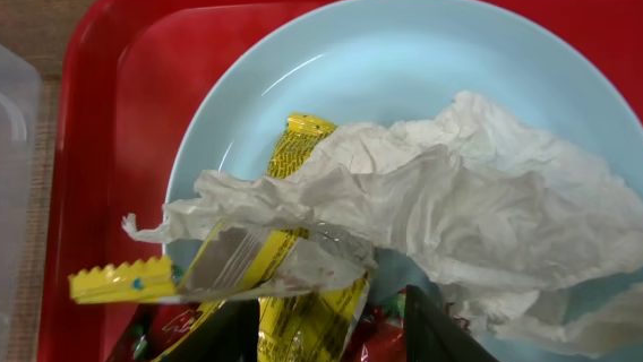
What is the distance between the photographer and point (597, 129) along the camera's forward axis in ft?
0.46

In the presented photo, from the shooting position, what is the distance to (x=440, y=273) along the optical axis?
0.354ft

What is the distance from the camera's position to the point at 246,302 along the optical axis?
85 mm

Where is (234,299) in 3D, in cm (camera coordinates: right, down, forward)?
(-2.0, 2.7, 8.5)

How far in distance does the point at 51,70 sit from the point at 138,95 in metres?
0.05

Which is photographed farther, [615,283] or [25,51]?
[25,51]

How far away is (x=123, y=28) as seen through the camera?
6.69 inches

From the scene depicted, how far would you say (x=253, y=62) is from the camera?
14.7 cm

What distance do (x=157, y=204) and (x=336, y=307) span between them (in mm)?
95

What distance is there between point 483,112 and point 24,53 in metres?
0.21

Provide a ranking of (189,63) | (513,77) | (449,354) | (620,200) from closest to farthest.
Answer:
(449,354)
(620,200)
(513,77)
(189,63)

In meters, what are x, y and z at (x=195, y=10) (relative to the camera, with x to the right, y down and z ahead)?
(-0.060, -0.081, 0.175)

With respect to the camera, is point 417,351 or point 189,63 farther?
point 189,63

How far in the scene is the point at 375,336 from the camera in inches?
4.81

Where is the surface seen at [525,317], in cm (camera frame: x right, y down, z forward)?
(6.5, 4.4, 11.5)

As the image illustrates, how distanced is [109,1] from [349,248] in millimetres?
151

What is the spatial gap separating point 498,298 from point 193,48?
0.535 feet

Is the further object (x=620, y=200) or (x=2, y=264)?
(x=2, y=264)

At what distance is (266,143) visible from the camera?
16.0 centimetres

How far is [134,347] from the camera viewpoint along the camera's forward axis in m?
0.11

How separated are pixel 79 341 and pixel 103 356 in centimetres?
1.2

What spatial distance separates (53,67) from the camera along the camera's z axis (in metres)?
0.18

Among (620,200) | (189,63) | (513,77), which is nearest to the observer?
(620,200)
